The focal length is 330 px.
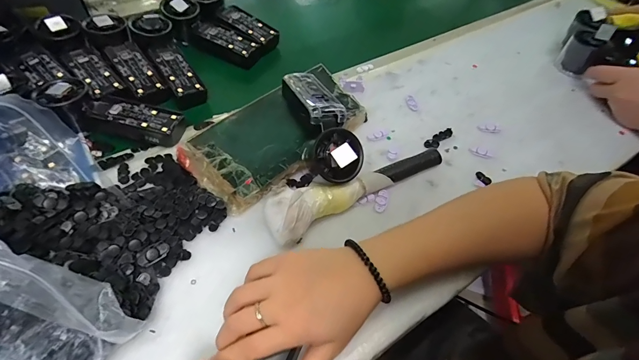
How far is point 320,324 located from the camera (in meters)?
0.256

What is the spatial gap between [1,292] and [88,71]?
0.367m

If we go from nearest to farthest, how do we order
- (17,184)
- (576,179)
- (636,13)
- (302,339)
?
(302,339)
(576,179)
(17,184)
(636,13)

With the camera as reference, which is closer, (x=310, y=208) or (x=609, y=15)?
(x=310, y=208)

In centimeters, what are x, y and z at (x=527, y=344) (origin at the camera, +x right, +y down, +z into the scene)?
(20.2, 15.9, 32.2)

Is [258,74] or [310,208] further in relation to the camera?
[258,74]

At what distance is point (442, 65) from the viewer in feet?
1.745

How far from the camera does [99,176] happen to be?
0.374 meters

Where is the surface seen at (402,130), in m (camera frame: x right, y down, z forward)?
(0.114, -0.067, 0.455)

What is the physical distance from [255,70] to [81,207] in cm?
36.5

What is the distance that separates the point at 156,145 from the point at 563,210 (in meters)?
0.441

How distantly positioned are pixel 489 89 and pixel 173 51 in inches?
19.07

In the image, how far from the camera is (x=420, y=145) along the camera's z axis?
0.438 m

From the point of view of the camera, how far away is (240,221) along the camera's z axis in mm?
353

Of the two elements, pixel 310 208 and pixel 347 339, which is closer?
pixel 347 339

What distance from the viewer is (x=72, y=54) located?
18.60 inches

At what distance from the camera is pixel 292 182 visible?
0.392 m

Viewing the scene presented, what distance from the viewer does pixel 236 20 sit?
552mm

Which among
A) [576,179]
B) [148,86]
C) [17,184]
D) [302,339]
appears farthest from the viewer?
[148,86]

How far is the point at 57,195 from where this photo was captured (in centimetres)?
33.3

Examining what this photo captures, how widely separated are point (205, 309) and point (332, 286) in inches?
4.89

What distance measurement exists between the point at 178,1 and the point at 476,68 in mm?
489

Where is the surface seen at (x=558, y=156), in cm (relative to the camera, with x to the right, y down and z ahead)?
(31.6, -3.1, 43.8)
